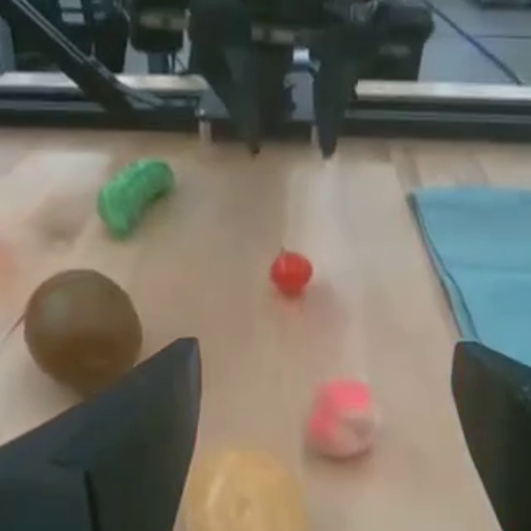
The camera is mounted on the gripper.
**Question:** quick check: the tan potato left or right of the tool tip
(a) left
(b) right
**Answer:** (a)

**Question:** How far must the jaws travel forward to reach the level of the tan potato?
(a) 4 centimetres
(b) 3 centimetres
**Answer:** (a)

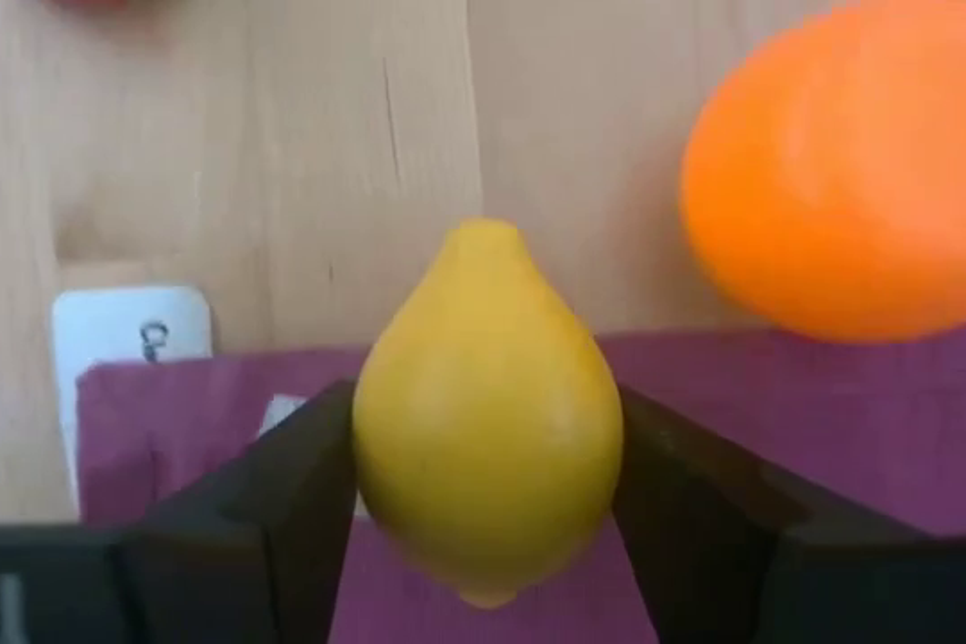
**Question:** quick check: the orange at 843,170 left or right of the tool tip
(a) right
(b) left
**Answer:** (a)

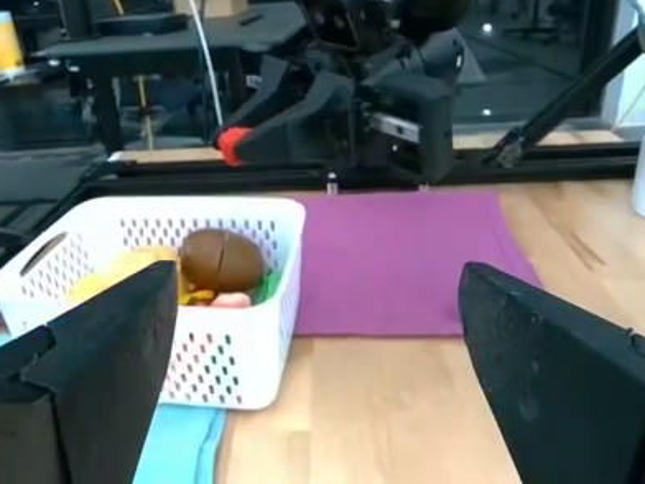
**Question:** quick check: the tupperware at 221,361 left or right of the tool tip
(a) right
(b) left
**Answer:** (b)

